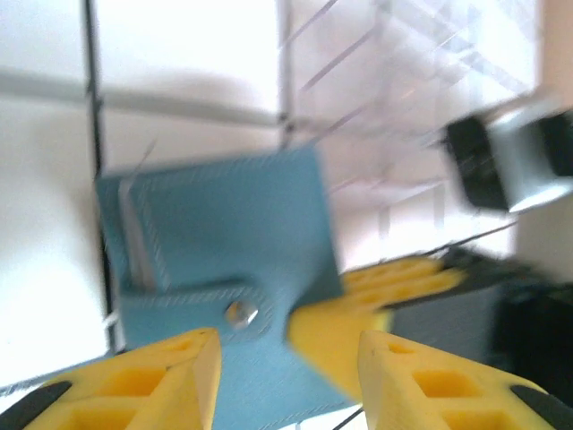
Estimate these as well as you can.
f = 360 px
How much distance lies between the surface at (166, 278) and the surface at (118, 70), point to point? Straight line: 8.3 cm.
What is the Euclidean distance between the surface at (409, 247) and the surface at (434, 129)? Best guess: 11.6 cm.
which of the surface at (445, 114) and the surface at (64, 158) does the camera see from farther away That's the surface at (445, 114).
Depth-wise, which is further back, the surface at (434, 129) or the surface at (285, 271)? That's the surface at (434, 129).
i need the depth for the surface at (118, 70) It's about 13.7 cm away.
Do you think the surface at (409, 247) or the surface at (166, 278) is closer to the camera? The surface at (166, 278) is closer to the camera.
